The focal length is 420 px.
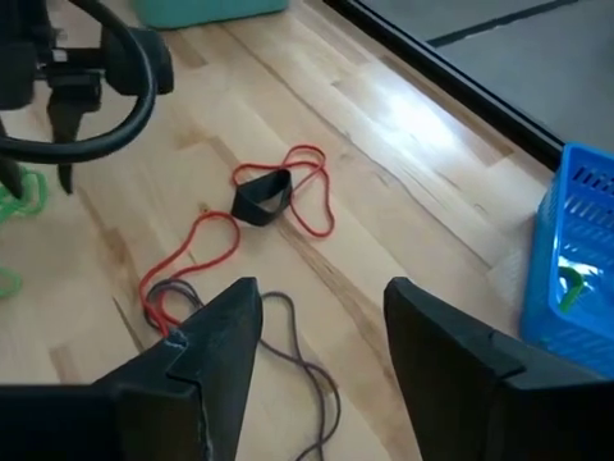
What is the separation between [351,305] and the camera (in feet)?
0.900

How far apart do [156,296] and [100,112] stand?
7.64 inches

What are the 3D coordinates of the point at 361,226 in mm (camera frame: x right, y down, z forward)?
(40, -4, 314)

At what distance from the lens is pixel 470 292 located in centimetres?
29.0

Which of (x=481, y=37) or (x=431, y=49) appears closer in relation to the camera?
(x=431, y=49)

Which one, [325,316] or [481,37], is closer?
[325,316]

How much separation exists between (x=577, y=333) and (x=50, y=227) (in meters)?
0.335

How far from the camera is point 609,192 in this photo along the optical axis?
1.028ft

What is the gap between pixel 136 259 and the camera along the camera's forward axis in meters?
0.276

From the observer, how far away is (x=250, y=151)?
13.66 inches

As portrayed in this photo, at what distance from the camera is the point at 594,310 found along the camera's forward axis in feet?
0.952

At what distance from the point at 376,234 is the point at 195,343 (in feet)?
0.829

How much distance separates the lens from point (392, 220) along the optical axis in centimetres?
32.0

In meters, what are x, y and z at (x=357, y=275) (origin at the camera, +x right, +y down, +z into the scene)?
(0.034, 0.031, 0.288)

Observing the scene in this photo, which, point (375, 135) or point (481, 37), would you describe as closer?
point (375, 135)

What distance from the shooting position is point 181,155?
0.336 m

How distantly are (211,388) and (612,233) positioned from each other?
0.367 metres

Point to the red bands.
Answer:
(265, 224)
